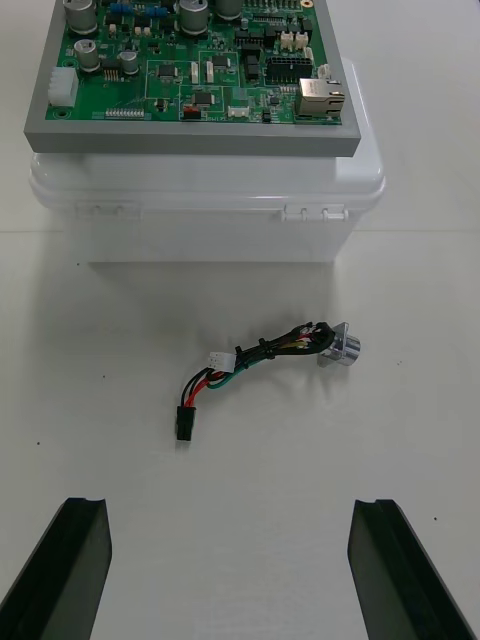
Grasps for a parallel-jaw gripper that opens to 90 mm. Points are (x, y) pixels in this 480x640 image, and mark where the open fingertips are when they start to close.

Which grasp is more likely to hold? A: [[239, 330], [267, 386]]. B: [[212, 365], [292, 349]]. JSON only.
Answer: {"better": "A", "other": "too_narrow"}

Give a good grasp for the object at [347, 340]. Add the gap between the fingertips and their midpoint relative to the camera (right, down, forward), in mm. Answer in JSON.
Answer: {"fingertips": [[241, 335], [263, 381]], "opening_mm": 43, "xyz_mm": [14, 31, 327]}

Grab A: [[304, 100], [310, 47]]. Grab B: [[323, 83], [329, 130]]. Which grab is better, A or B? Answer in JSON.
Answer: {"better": "B", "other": "finger_hits_object"}

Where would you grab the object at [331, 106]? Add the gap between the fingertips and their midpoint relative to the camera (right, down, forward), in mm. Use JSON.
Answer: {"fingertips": [[281, 99], [353, 107]], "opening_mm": 44, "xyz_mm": [50, -131, 234]}

